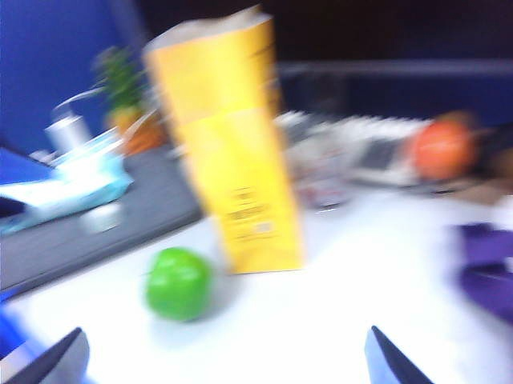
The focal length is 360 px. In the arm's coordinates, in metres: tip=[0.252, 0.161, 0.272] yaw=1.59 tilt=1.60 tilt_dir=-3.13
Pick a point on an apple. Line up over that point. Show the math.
Apple: at (178, 282)
Going straight down, the gripper lands: below the image
Error right in the image: about -0.111 m
Error up in the image: about 0.216 m
Image right, in the arm's axes = (cos(yaw), sin(yaw)) = (cos(1.59), sin(1.59)) = (-0.019, 1.000)
Image up, in the arm's axes = (-sin(yaw), cos(yaw)) = (-1.000, -0.019)
Move = error right * image right + error up * image up = -0.111 * (-0.019, 1.000) + 0.216 * (-1.000, -0.019) = (-0.214, -0.115) m
New position = tip + move = (0.252, 0.161) + (-0.214, -0.115) = (0.038, 0.046) m
Distance to move = sqrt((-0.214)^2 + (-0.115)^2) = 0.243 m
Lined up before moving (within 0.02 m)? 0.243 >= 0.02, so no
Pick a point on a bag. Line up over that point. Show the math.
Bag: at (228, 144)
Going straight down, the gripper lands: below the image
Error right in the image: about -0.038 m
Error up in the image: about 0.269 m
Image right, in the arm's axes = (cos(yaw), sin(yaw)) = (cos(1.59), sin(1.59)) = (-0.019, 1.000)
Image up, in the arm's axes = (-sin(yaw), cos(yaw)) = (-1.000, -0.019)
Move = error right * image right + error up * image up = -0.038 * (-0.019, 1.000) + 0.269 * (-1.000, -0.019) = (-0.268, -0.043) m
New position = tip + move = (0.252, 0.161) + (-0.268, -0.043) = (-0.016, 0.118) m
Distance to move = sqrt((-0.268)^2 + (-0.043)^2) = 0.271 m
Lined up before moving (within 0.02 m)? 0.271 >= 0.02, so no
